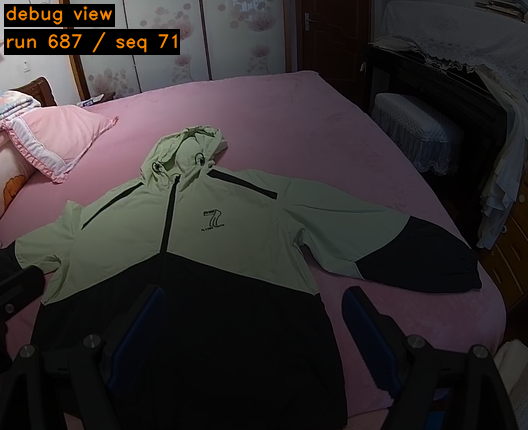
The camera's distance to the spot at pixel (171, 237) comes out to 49.4 cm.
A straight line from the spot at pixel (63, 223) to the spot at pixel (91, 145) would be 58.1 cm long.
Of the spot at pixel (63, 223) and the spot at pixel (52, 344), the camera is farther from the spot at pixel (63, 223).
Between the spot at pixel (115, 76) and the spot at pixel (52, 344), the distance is 250.9 cm.
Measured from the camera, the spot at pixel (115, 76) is 191.5 cm away.
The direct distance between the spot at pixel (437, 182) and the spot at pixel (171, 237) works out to 158.5 cm.
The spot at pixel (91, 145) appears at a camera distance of 92.7 cm.
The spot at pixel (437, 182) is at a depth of 134.8 cm.
